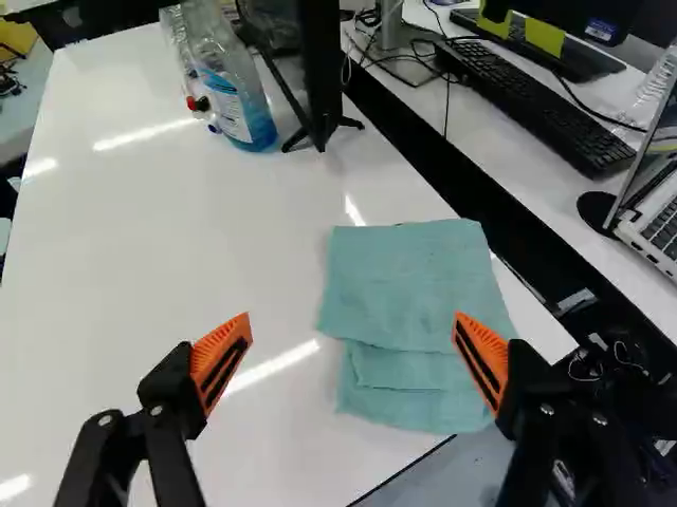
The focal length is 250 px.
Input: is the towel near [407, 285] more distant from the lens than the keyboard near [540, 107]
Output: no
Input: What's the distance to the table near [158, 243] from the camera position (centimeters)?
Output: 32.9 centimeters
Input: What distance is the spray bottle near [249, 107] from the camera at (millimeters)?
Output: 362 millimeters
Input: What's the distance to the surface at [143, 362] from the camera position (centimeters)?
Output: 25.4 centimeters
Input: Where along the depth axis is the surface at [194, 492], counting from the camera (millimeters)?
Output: 79 millimeters
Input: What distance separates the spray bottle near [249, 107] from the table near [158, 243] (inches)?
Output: 9.0 inches
